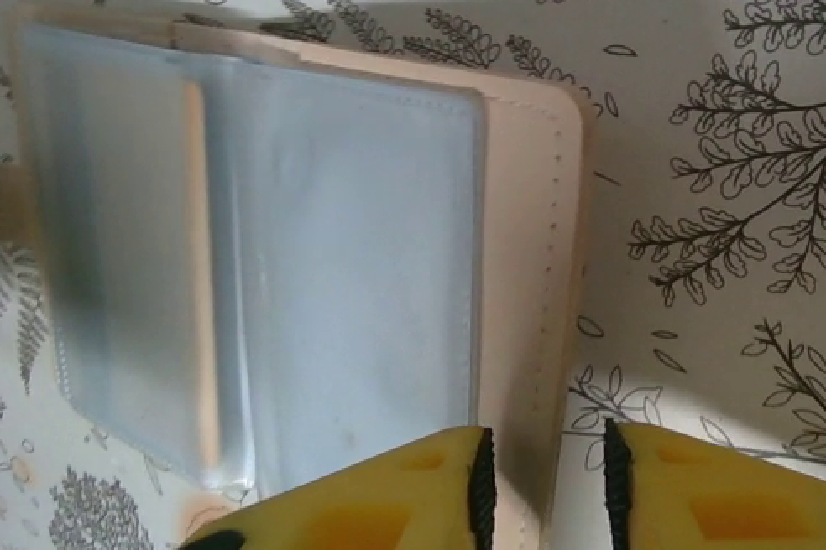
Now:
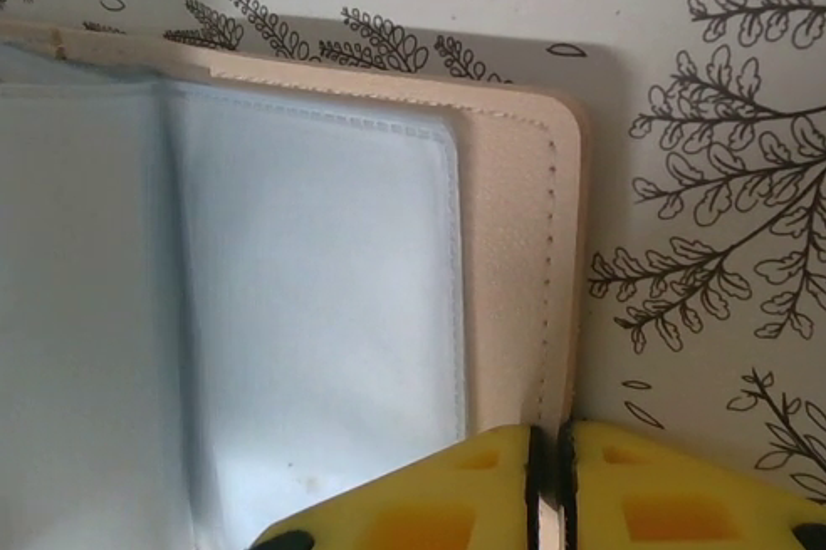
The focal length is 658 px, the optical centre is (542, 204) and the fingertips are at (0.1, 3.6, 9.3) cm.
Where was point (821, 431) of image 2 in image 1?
[820, 372]
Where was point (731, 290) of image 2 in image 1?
[748, 253]
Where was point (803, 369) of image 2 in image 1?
[806, 319]
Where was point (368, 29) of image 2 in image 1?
[448, 27]
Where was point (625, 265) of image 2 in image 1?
[660, 231]
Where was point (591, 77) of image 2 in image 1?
[640, 73]
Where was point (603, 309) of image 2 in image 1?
[639, 269]
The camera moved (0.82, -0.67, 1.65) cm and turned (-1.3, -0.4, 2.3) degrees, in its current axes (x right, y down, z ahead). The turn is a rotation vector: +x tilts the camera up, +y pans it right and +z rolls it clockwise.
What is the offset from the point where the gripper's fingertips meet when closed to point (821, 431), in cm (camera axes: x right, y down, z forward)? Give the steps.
Match in image 1: (820, 372)
Lens distortion: small
Without the rotation = (820, 372) rotated by (1.3, 0.4, -2.3) degrees = (830, 345)
Parallax in y = 345 − 431 = -86 px
Pixels from centre = 345 − 204 = 141 px
Depth = (focal length × move down − pixels from centre × move ahead) ÷ parallax = (658 × (-0.67) − 141 × 1.65) ÷ (-86) = (-440.86 − 232.65) ÷ (-86) = -673.51 ÷ (-86) = 7.8 cm
Right of the camera = (x − centre x) × depth ÷ focal length = (821 − 542) × 7.8 ÷ 658 = 3.3 cm
Down from the camera = (y − centre y) × depth ÷ focal length = (431 − 204) × 7.8 ÷ 658 = 2.7 cm
Offset = (right, down, depth) − fingertips = (3.3, 2.7, 7.8) − (0.1, 3.6, 9.3) = (3.2, -0.9, -1.5) cm
Between the fingers? maybe
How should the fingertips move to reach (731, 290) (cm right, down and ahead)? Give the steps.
Match in image 1: (748, 253)
Lens distortion: small
Without the rotation = (748, 253) rotated by (1.3, 0.4, -2.3) degrees = (754, 230)
Parallax in y = 230 − 290 = -60 px
Pixels from centre = 230 − 204 = 26 px
Depth = (focal length × move down − pixels from centre × move ahead) ÷ parallax = (658 × (-0.67) − 26 × 1.65) ÷ (-60) = (-440.86 − 42.9) ÷ (-60) = -483.76 ÷ (-60) = 8.1 cm
Right of the camera = (x − centre x) × depth ÷ focal length = (731 − 542) × 8.1 ÷ 658 = 2.3 cm
Down from the camera = (y − centre y) × depth ÷ focal length = (290 − 204) × 8.1 ÷ 658 = 1.1 cm
Offset = (right, down, depth) − fingertips = (2.3, 1.1, 8.1) − (0.1, 3.6, 9.3) = (2.2, -2.5, -1.2) cm
Between the fingers? no
